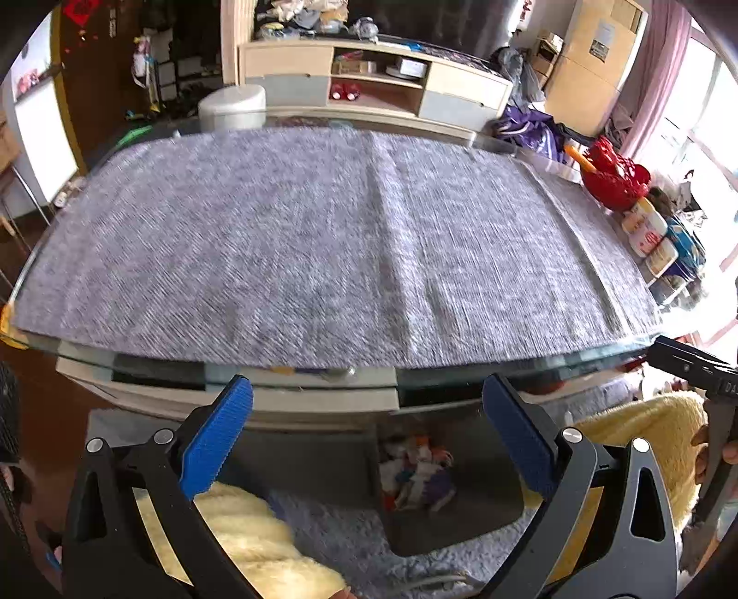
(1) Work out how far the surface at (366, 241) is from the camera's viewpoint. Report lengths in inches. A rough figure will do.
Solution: 11 inches
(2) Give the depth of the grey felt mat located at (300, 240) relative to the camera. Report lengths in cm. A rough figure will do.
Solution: 26 centimetres
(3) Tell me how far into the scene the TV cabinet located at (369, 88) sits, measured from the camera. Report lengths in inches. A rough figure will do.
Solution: 54 inches
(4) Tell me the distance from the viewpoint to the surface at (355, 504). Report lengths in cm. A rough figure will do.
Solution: 43 centimetres
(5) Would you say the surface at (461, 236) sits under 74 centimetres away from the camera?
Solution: Yep
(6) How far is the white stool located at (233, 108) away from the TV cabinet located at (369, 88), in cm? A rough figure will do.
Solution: 91 centimetres
